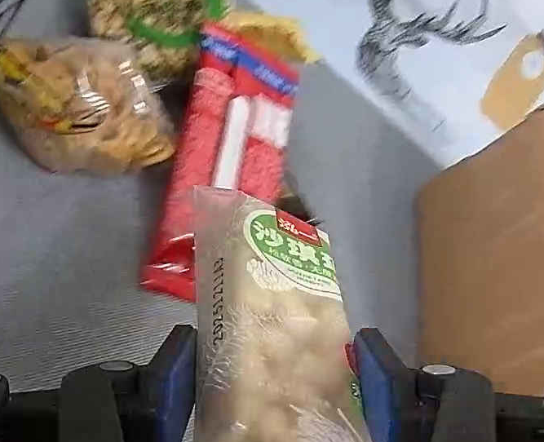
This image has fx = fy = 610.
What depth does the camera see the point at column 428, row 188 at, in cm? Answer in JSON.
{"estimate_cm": 46.2}
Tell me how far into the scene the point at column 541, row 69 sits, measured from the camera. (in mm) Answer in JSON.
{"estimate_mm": 608}
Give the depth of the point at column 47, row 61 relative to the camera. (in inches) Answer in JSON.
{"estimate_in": 9.1}
